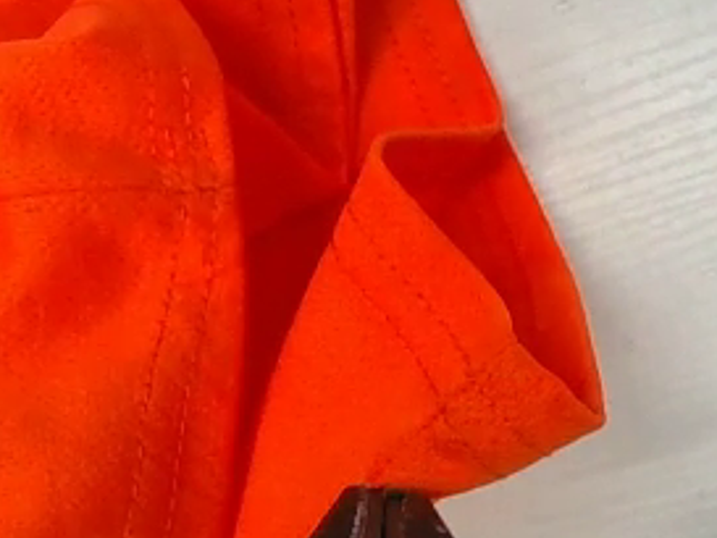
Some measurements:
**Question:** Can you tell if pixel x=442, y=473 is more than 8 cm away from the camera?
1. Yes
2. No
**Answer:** 1. Yes

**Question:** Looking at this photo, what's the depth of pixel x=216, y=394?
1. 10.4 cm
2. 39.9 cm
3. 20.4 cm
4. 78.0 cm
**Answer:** 3. 20.4 cm

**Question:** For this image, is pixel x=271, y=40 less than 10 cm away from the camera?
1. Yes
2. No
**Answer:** 2. No

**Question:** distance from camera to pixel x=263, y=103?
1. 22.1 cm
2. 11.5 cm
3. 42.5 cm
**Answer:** 1. 22.1 cm

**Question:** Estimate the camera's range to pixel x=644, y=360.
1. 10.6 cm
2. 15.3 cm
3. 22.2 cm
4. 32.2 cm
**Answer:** 3. 22.2 cm

